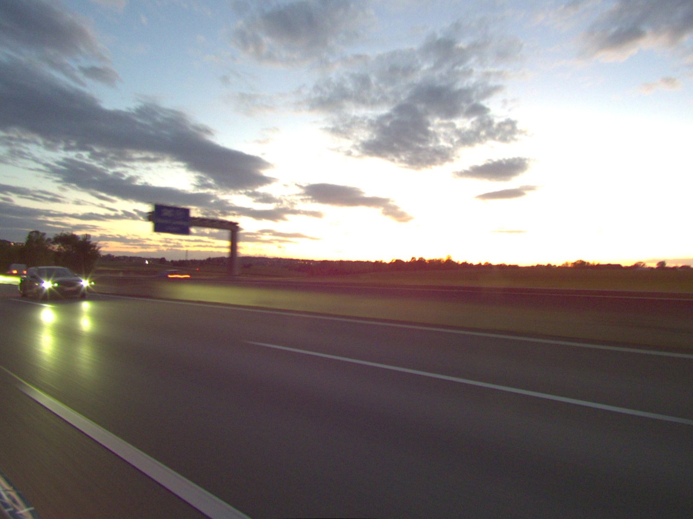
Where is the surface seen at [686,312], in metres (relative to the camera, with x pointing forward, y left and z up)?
(7.59, -5.80, -0.87)

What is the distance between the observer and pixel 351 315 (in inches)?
473

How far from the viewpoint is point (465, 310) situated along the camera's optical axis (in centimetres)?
1007

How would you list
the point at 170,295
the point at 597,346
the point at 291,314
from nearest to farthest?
the point at 597,346 < the point at 291,314 < the point at 170,295

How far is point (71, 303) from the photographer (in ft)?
57.7

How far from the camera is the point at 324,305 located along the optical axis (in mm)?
12843

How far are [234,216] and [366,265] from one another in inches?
1643

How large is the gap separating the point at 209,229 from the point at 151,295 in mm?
30840

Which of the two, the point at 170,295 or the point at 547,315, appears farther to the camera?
the point at 170,295

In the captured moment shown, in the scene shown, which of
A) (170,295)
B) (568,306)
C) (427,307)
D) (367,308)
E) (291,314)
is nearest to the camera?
(568,306)

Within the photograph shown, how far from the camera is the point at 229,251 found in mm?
51481

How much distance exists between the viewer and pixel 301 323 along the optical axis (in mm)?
10924

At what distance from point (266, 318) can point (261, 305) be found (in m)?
2.73

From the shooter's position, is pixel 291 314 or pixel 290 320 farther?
pixel 291 314

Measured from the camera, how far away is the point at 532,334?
884cm

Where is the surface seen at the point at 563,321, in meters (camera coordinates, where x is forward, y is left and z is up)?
(8.74, -4.30, -1.20)

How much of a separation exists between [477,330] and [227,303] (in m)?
9.51

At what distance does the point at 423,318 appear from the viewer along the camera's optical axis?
34.9 ft

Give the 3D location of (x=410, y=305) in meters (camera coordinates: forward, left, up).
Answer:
(11.04, -1.62, -1.13)

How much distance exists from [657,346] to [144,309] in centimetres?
1424

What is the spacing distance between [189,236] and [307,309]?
121 feet

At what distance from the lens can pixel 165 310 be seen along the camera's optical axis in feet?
46.5

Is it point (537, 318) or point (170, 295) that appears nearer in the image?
point (537, 318)
